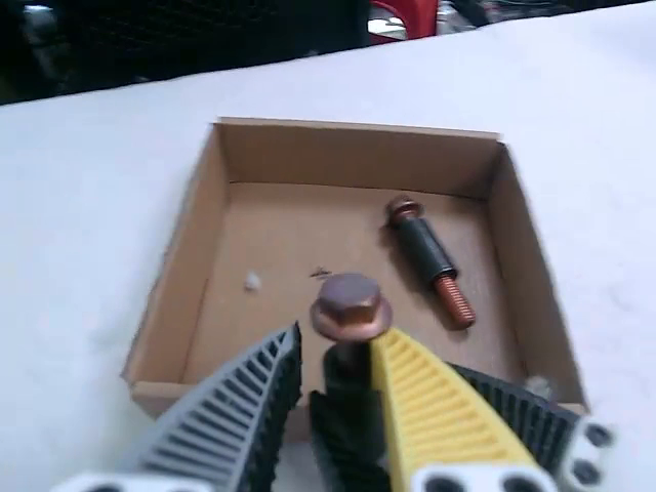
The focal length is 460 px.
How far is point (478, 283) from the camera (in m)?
0.279
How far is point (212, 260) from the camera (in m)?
0.297
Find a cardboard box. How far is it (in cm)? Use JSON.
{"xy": [285, 200], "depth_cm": 33.0}
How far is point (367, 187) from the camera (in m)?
0.332
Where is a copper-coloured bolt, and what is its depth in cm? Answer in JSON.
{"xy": [422, 248], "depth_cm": 27.8}
